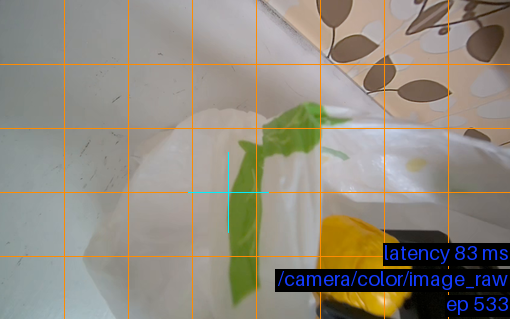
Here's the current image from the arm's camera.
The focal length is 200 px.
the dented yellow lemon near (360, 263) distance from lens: 4.4 inches
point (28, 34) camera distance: 9.2 inches
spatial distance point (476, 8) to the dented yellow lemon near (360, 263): 20.8 inches
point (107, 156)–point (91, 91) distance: 3.1 inches
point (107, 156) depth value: 9.5 inches
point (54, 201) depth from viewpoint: 8.3 inches
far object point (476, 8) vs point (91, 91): Point (476, 8)
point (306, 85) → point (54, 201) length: 17.2 inches
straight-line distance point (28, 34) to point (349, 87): 22.5 inches
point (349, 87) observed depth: 20.1 inches
